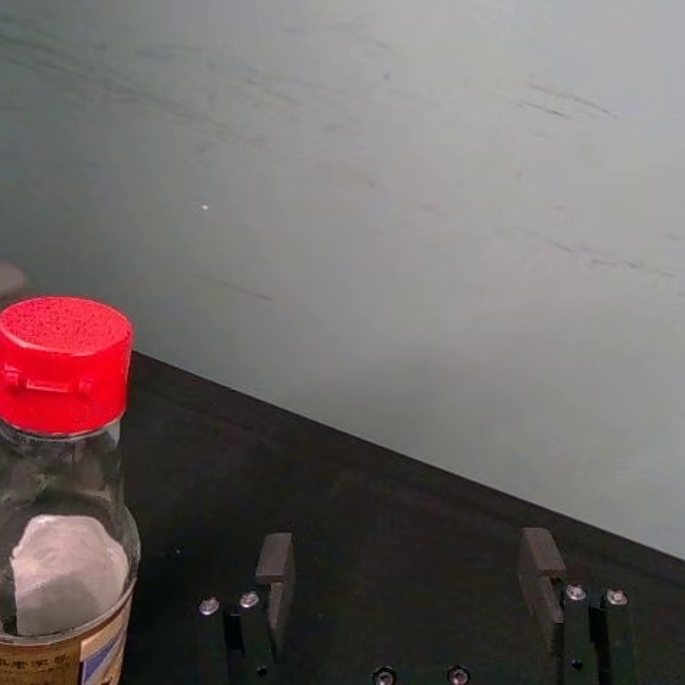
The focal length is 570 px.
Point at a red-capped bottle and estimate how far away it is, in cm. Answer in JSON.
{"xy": [46, 558], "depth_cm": 15.0}
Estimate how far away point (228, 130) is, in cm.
66.6
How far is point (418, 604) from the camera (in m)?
0.310
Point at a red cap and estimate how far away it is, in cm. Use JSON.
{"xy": [62, 349], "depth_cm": 12.1}
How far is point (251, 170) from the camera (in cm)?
67.8
